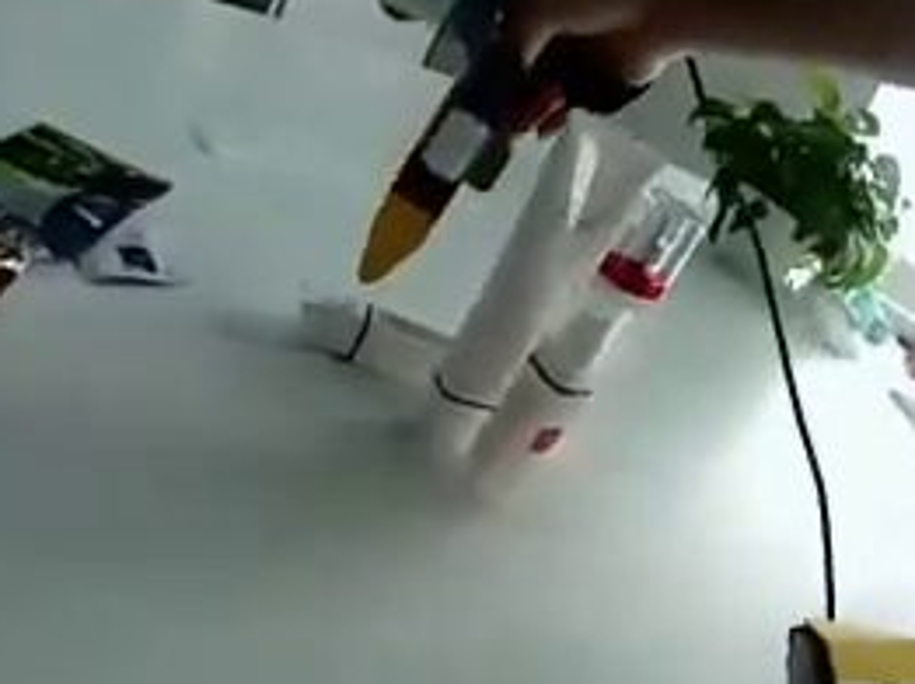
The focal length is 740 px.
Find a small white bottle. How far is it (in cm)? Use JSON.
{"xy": [553, 389], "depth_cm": 32.5}
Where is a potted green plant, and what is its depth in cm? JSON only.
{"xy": [808, 165], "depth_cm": 96.0}
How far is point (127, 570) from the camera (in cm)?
24.5
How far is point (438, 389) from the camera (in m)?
0.377
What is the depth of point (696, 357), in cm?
67.5
